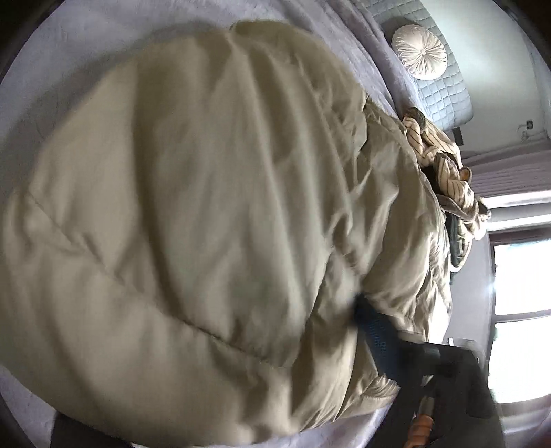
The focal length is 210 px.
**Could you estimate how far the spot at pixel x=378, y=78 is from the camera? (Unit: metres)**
approx. 0.494 m

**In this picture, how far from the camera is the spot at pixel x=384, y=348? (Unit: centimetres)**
approx. 7.9 cm

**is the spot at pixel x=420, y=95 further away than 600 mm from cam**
yes

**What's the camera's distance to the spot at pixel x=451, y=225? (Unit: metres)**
approx. 0.437 m

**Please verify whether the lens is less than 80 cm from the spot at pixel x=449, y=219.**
yes

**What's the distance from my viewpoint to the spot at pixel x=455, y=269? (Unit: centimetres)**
approx. 55.3 cm

